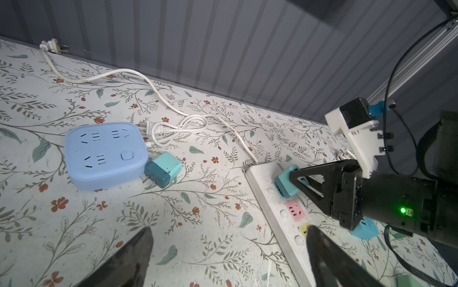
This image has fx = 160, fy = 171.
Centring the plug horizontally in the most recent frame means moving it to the right.
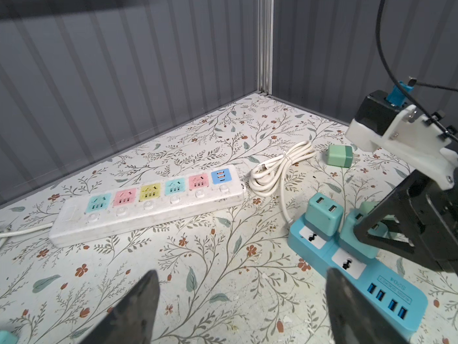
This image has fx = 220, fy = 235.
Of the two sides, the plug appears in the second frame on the right.
